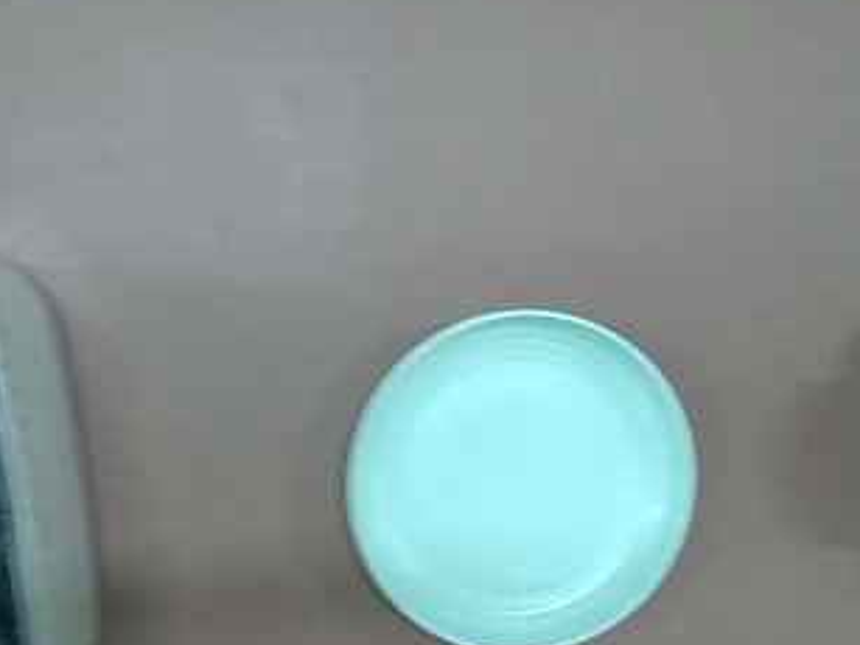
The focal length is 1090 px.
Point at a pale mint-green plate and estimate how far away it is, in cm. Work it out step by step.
Pixel: (522, 447)
Endpoints: (348, 482), (696, 482)
Apparent size = 696 − 348 = 348 px
Real size ≈ 20.2 cm
Depth = focal length × real size ÷ apparent size = 1090 × 20.2 ÷ 348 = 63.3 cm
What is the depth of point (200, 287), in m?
0.615
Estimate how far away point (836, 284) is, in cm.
63.6
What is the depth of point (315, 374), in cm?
62.5
